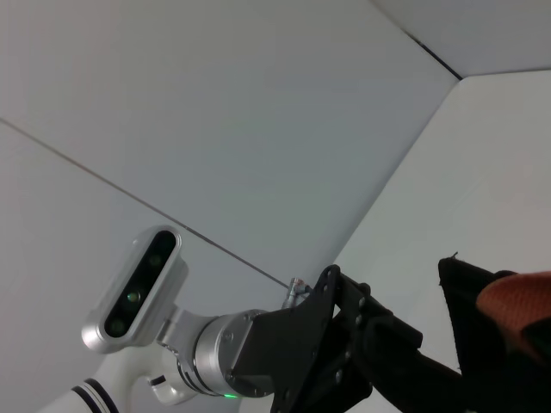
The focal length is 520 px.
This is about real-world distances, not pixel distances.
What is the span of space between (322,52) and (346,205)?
0.742 feet

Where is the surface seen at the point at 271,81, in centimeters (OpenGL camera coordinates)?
(-1.4, 17.5, -72.0)

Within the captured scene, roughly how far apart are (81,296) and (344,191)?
40.1 cm

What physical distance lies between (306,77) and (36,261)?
0.44 meters

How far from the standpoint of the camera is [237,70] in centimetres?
70.5

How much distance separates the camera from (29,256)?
685mm

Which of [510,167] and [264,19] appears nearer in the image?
[510,167]

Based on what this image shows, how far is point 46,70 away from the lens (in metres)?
0.64

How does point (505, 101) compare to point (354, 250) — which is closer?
point (505, 101)

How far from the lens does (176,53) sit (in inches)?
26.75

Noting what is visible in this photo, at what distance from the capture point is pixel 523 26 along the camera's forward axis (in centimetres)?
56.4

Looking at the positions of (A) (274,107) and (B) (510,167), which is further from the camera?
(A) (274,107)

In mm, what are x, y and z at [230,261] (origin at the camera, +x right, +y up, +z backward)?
(-75, -80, -761)

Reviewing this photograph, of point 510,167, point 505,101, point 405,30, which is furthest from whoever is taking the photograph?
point 405,30

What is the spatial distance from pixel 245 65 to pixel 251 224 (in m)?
0.22

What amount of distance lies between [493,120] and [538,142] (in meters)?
0.10

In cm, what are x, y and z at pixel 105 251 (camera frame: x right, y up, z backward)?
(-23.8, -6.0, -70.9)

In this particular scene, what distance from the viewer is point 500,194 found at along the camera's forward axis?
0.56m

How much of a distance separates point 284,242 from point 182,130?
0.22 meters

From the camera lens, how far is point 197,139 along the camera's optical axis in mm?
710

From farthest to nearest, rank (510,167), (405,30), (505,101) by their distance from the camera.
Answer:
(405,30)
(505,101)
(510,167)

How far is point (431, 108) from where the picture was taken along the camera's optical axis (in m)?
0.79

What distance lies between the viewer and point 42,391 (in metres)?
0.73
